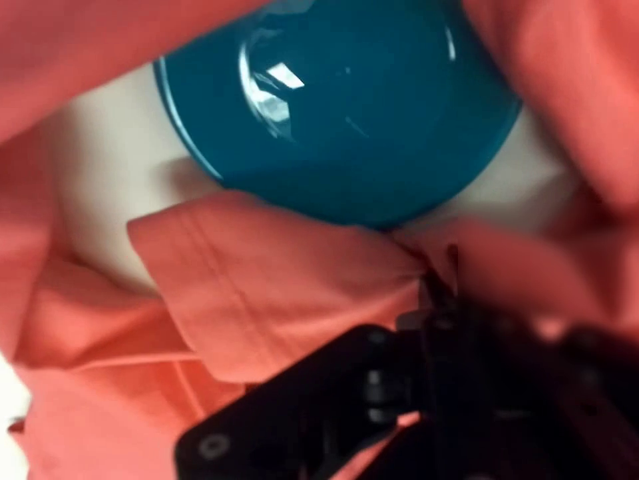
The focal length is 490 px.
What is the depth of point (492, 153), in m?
0.148
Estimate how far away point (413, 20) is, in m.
0.131
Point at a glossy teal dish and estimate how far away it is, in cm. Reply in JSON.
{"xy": [341, 101], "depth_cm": 14.2}
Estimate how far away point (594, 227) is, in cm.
15.8
